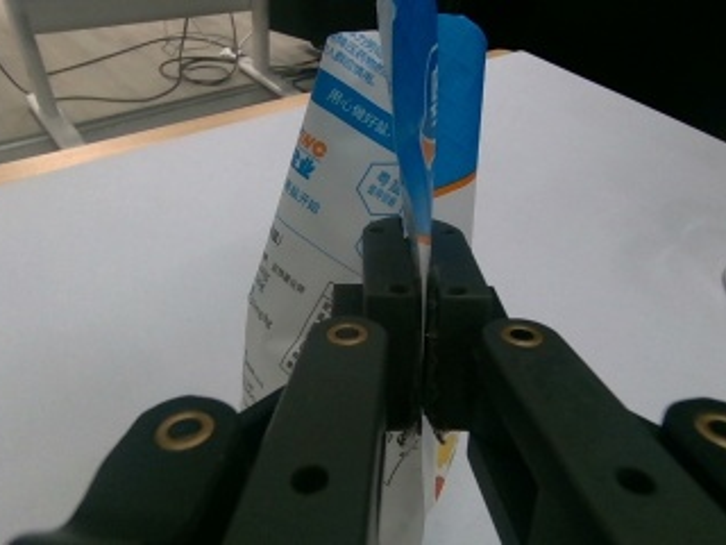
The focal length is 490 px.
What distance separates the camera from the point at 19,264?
250 millimetres

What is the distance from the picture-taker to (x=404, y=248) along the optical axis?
0.10 meters

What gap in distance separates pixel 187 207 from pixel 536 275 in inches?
8.52

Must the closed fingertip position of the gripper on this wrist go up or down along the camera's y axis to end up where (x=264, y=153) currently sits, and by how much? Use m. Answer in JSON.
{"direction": "up", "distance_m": 0.081}

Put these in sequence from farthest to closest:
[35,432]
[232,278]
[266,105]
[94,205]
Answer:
[266,105] → [94,205] → [232,278] → [35,432]

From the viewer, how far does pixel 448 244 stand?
0.341 feet

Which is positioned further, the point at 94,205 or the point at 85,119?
the point at 85,119

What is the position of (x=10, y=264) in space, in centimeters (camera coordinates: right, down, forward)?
(-17.7, -0.4, 24.9)

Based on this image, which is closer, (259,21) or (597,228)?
(597,228)

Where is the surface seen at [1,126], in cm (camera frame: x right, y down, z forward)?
(-107.4, -43.5, 147.6)

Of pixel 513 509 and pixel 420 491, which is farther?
pixel 420 491

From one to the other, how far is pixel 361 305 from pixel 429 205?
0.02 meters

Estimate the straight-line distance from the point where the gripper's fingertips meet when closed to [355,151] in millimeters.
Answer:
37

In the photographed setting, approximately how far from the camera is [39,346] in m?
0.22

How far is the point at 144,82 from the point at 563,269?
1879 mm

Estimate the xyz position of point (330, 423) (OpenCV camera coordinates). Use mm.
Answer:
(-4, 18, 59)

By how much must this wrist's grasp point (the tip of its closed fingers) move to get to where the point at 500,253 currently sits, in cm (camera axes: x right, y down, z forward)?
(7.9, -0.8, 20.1)

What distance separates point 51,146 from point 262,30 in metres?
0.82

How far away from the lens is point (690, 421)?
2.36 inches

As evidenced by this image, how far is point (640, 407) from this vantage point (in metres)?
0.24

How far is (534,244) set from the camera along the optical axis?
32.0cm

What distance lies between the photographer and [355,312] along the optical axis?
94 millimetres

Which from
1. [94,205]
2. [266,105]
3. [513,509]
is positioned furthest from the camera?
[266,105]

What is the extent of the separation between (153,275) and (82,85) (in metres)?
1.82

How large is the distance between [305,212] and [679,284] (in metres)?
0.28

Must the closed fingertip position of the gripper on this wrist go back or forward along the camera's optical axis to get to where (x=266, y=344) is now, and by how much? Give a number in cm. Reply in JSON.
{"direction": "forward", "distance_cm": 5.9}

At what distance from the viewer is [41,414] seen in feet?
0.64
